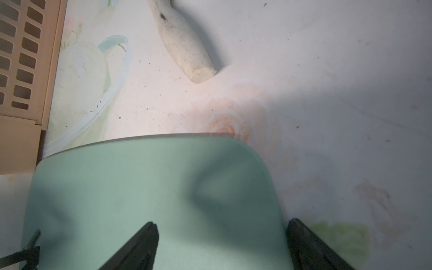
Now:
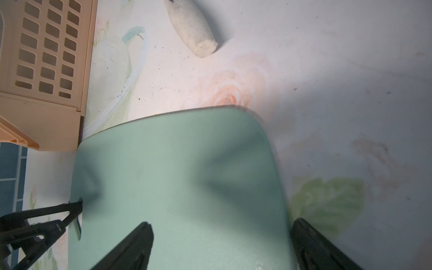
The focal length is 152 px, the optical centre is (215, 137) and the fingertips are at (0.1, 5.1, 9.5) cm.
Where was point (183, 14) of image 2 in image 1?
[177, 35]
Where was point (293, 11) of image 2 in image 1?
[294, 48]
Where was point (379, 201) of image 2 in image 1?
[383, 248]
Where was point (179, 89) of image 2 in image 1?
[169, 112]
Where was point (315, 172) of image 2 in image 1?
[320, 215]
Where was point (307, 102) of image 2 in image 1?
[310, 141]
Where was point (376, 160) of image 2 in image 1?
[379, 207]
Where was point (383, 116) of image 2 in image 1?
[384, 163]
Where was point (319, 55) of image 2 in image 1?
[321, 95]
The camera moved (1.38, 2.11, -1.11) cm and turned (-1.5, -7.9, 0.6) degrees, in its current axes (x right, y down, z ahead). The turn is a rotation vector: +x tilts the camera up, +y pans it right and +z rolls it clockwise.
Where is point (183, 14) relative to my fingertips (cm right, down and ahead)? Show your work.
Match in image 1: (177, 35)
Lens distortion: small, but non-square pixels can throw off triangulation
Estimated depth ~ 12.8 cm
Right of the camera ~ -2.7 cm
Down from the camera ~ -9.7 cm
From the fingertips = (right, down, depth) - fingertips = (-2.7, -9.7, 12.8) - (0.1, 5.1, 9.5) = (-2.8, -14.8, 3.3) cm
Between the fingers? no
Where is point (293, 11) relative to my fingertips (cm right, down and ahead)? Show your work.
Match in image 1: (294, 48)
Lens distortion: small
With the camera's turn undone = (294, 48) rotated by (1.5, 7.9, -0.6) degrees = (323, 33)
Shift in x = 323 - 293 = 30 px
Pixels from centre = 323 - 215 = 108 px
Depth = (focal length * move right - pixels from centre * move ahead) / shift = (152 * 1.38 - 108 * (-1.11)) / 30 = (209.76 - (-119.88)) / 30 = 329.64 / 30 = 11.0 cm
Right of the camera ~ 5.7 cm
Down from the camera ~ -8.5 cm
From the fingertips = (right, down, depth) - fingertips = (5.7, -8.5, 11.0) - (0.1, 5.1, 9.5) = (5.6, -13.6, 1.5) cm
Between the fingers? no
